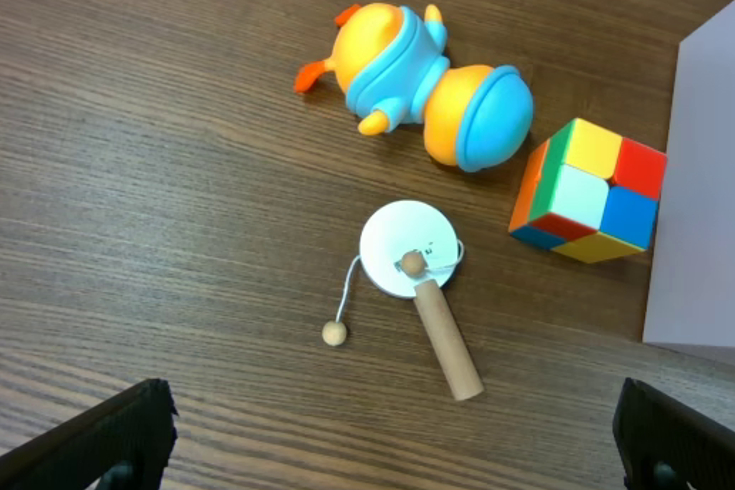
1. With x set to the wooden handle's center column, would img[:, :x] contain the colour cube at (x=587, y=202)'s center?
no
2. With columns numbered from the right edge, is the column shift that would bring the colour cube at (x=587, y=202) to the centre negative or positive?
positive
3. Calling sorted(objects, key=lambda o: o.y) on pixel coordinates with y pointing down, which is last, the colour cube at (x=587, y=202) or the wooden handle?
the wooden handle
